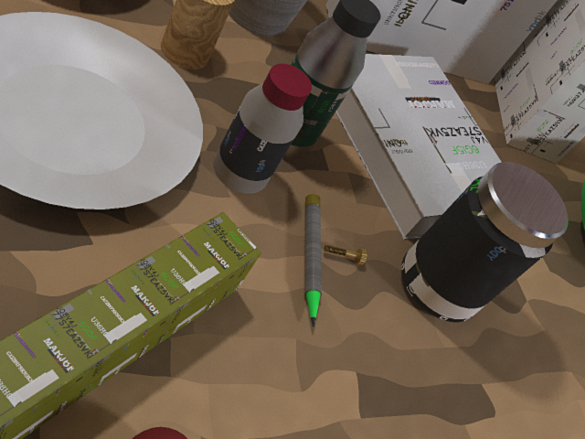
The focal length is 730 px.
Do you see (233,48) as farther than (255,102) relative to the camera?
Yes

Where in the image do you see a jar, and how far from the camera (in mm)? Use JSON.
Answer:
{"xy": [483, 241], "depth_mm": 469}

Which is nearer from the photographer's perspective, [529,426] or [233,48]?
[529,426]

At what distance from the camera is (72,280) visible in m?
0.431

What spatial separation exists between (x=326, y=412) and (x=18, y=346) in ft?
0.629

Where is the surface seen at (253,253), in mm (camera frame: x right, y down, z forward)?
(-23, 21, 440)

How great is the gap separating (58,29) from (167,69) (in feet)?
0.272

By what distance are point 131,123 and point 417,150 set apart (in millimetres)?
229

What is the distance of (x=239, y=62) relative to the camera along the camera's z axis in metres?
0.617

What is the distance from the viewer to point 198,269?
417 mm

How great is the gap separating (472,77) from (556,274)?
237 millimetres

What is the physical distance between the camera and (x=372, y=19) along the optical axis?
488mm

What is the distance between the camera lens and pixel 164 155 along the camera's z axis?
0.504 m

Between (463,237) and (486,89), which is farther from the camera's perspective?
(486,89)

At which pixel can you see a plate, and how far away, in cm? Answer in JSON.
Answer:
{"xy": [73, 112], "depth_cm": 50.4}

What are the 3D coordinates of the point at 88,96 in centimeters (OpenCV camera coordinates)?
(-14.5, -8.7, 51.8)

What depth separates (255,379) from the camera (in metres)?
0.442

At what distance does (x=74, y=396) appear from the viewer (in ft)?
1.239

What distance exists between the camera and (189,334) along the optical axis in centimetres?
44.2

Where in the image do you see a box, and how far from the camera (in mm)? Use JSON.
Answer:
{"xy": [90, 337], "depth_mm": 365}
